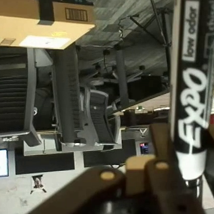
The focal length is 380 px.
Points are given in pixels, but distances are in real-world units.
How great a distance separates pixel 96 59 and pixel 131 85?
1.797 feet

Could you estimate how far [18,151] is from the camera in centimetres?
415.4

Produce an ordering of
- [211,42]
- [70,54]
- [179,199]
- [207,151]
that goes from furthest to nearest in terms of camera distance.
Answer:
[70,54], [207,151], [211,42], [179,199]

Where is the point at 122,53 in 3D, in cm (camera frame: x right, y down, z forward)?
(15.3, -51.7, 364.0)

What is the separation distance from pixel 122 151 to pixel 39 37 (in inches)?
133.65

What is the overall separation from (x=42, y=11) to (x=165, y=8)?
1.841m

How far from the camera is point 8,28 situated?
1.106 metres

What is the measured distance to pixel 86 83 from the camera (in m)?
3.865

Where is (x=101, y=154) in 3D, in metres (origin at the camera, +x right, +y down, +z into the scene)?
(-0.061, 0.542, 4.427)

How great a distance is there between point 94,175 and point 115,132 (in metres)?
3.635

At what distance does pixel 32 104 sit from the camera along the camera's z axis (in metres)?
1.924

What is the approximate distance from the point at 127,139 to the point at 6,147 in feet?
4.497

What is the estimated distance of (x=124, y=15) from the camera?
282.8 centimetres

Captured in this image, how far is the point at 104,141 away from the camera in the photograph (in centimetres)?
358.4

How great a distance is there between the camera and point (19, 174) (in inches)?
162.13

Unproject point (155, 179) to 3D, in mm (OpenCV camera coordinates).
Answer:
(15, 22, 119)

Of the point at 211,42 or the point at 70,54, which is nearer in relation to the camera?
the point at 211,42

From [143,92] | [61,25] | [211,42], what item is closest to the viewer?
[211,42]

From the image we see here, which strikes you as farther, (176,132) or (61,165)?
(61,165)

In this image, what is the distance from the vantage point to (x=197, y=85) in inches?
5.58

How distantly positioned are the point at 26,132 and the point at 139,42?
5.828ft

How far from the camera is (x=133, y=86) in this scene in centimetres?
413.2

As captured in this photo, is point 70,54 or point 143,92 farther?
point 143,92
